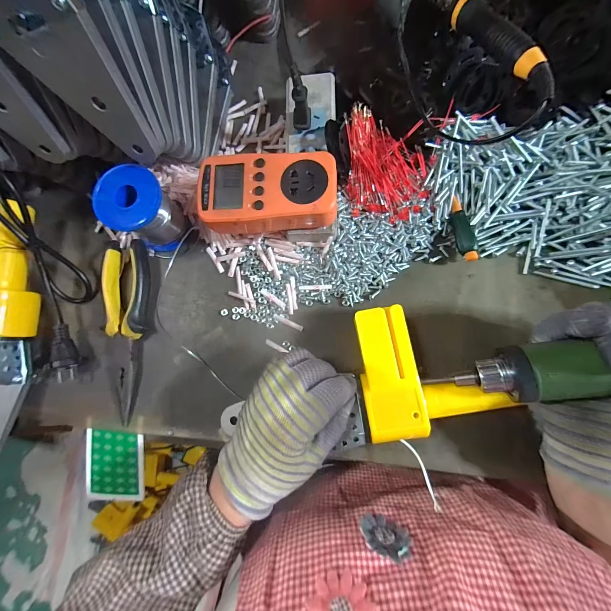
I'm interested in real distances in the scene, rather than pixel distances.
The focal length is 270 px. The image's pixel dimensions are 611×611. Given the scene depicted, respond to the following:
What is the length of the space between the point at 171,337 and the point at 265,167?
19.7 centimetres

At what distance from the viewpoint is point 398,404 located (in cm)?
21.6

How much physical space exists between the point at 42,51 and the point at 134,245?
5.95 inches

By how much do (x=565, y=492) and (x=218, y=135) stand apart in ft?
1.526

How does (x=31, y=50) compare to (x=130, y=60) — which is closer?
(x=31, y=50)

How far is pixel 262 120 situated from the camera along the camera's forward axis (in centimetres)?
31.5

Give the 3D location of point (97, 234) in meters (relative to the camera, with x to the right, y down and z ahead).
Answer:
(-0.244, -0.083, 0.312)

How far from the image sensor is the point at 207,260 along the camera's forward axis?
297 millimetres

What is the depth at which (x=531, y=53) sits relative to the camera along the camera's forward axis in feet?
0.623

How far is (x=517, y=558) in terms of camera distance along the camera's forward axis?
6.91 inches

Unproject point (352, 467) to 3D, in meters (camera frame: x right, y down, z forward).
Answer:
(0.050, 0.173, 0.284)

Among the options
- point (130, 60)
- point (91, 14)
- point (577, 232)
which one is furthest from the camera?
point (577, 232)

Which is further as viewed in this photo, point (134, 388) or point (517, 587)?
point (134, 388)

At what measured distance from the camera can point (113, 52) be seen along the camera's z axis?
178mm

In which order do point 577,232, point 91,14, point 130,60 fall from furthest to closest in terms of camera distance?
point 577,232 → point 130,60 → point 91,14

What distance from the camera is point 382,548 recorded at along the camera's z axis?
0.601 ft

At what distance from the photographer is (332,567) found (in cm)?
17.5

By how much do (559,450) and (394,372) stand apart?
0.134 m

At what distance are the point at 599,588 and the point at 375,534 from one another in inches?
5.48

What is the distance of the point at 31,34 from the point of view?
0.161 meters

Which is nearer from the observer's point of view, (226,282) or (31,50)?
(31,50)

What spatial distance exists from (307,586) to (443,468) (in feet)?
0.497

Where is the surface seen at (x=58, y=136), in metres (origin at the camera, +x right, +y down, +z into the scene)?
(-0.211, -0.144, 0.226)
